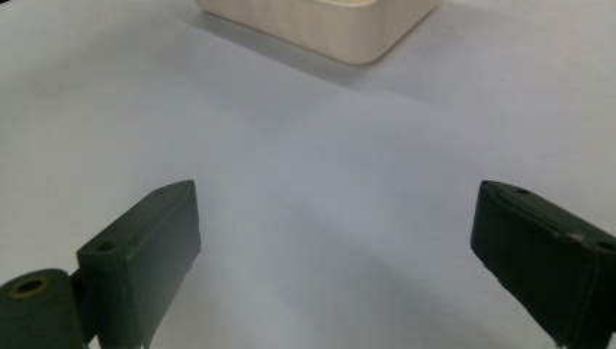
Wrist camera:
farther from lens, the spot at pixel x=295, y=255 or the spot at pixel x=363, y=153: The spot at pixel x=363, y=153
the tub at pixel x=342, y=28 range from camera: 20.3 centimeters
d_depth(the bare white table at pixel x=305, y=153, the spot at pixel x=269, y=226): 2.6 centimeters
nearest pick (the spot at pixel x=584, y=284, the spot at pixel x=583, y=207): The spot at pixel x=584, y=284
farther from lens, the spot at pixel x=215, y=192 or the spot at pixel x=273, y=306: The spot at pixel x=215, y=192
point-to-point distance the bare white table at pixel x=305, y=153–the tub at pixel x=342, y=28: 8.6 centimeters
